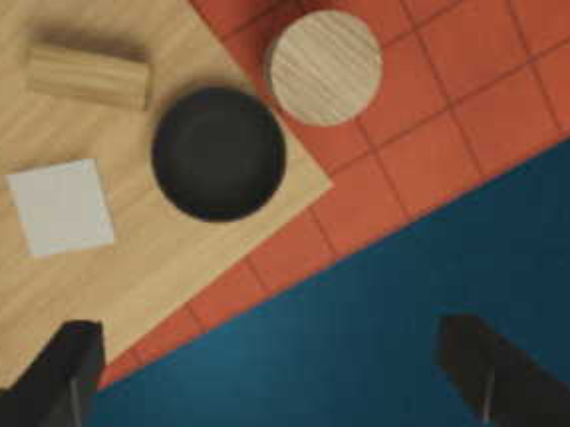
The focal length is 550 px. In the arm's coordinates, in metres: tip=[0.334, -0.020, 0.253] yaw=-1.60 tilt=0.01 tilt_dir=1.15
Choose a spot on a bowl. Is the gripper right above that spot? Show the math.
Bowl: at (219, 155)
Going straight down, the gripper lands at: (239, 150)
Gap right in the image ~ -0.014 m
Gap up in the image ~ -0.003 m
Image right, in the arm's axes = (cos(yaw), sin(yaw)) = (cos(-1.60), sin(-1.60)) = (-0.029, -1.000)
Image up, in the arm's axes = (-sin(yaw), cos(yaw)) = (1.000, -0.029)
Move = gap right * image right + gap up * image up = -0.014 * (-0.029, -1.000) + (-0.003) * (1.000, -0.029) = (-0.003, 0.014) m
New position = tip + move = (0.334, -0.020) + (-0.003, 0.014) = (0.331, -0.006) m
Length of the move = sqrt((-0.003)**2 + 0.014**2) = 0.014 m
Lined up (within 0.02 m)? 0.014 < 0.02, so yes
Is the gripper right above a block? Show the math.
Block: at (90, 78)
Going straight down, the gripper lands at: (239, 150)
Gap right in the image ~ -0.092 m
Gap up in the image ~ 0.051 m
Image right, in the arm's axes = (cos(yaw), sin(yaw)) = (cos(-1.60), sin(-1.60)) = (-0.029, -1.000)
Image up, in the arm's axes = (-sin(yaw), cos(yaw)) = (1.000, -0.029)
Move = gap right * image right + gap up * image up = -0.092 * (-0.029, -1.000) + 0.051 * (1.000, -0.029) = (0.054, 0.091) m
New position = tip + move = (0.334, -0.020) + (0.054, 0.091) = (0.388, 0.071) m
Length of the move = sqrt(0.054**2 + 0.091**2) = 0.106 m
Lined up (within 0.02 m)? 0.106 >= 0.02, so no
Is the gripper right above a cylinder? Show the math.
Cylinder: at (322, 68)
Going straight down, the gripper lands at: (239, 150)
Gap right in the image ~ 0.044 m
Gap up in the image ~ 0.055 m
Image right, in the arm's axes = (cos(yaw), sin(yaw)) = (cos(-1.60), sin(-1.60)) = (-0.029, -1.000)
Image up, in the arm's axes = (-sin(yaw), cos(yaw)) = (1.000, -0.029)
Move = gap right * image right + gap up * image up = 0.044 * (-0.029, -1.000) + 0.055 * (1.000, -0.029) = (0.054, -0.046) m
New position = tip + move = (0.334, -0.020) + (0.054, -0.046) = (0.388, -0.066) m
Length of the move = sqrt(0.054**2 + (-0.046)**2) = 0.071 m
Lined up (within 0.02 m)? 0.071 >= 0.02, so no
